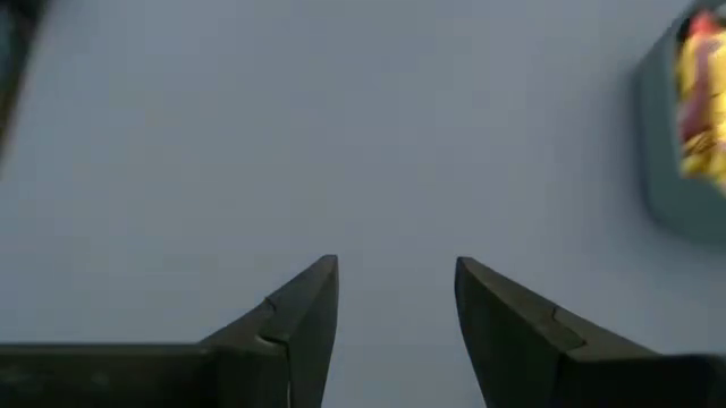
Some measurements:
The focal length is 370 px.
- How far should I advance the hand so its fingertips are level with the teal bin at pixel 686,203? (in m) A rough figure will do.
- ~0.10m
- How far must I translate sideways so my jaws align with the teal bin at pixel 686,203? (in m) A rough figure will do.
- right 0.17m
